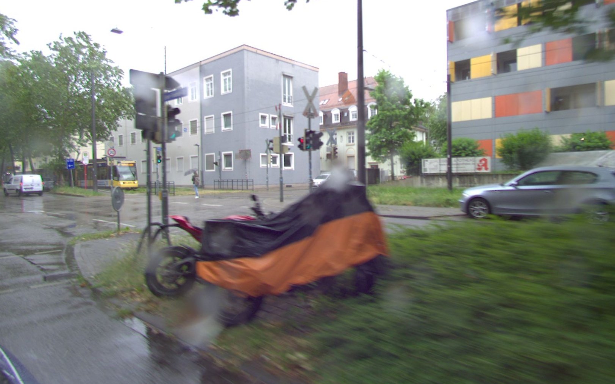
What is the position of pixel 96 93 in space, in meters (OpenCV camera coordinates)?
(-20.87, -9.51, 37.17)

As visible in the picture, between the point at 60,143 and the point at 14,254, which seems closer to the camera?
the point at 14,254

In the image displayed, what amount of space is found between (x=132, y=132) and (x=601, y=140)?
164ft

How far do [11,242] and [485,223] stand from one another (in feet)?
38.9

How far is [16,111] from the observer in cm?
3543

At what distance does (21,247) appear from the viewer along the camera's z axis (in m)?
8.47

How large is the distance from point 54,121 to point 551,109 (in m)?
46.7

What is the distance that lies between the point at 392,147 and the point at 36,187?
94.2 feet

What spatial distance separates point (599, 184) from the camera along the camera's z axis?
879 cm

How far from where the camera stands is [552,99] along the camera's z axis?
941 inches

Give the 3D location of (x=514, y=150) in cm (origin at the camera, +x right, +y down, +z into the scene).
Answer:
(1172, -229, 2128)

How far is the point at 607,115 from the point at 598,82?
6.22ft

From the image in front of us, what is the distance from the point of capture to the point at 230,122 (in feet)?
119

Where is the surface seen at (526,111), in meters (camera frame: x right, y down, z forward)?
(13.74, -4.92, 23.44)

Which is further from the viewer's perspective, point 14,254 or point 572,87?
point 572,87

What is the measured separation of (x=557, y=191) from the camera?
9322 millimetres

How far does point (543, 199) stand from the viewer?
31.4 ft

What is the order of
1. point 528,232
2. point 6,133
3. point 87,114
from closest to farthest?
point 528,232, point 87,114, point 6,133

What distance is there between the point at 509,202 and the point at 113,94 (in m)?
37.1

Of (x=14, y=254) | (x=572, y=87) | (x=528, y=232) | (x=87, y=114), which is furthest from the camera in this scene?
(x=87, y=114)

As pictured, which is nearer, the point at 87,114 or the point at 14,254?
the point at 14,254

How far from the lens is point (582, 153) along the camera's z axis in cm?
1781

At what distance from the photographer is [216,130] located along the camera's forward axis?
3798 centimetres
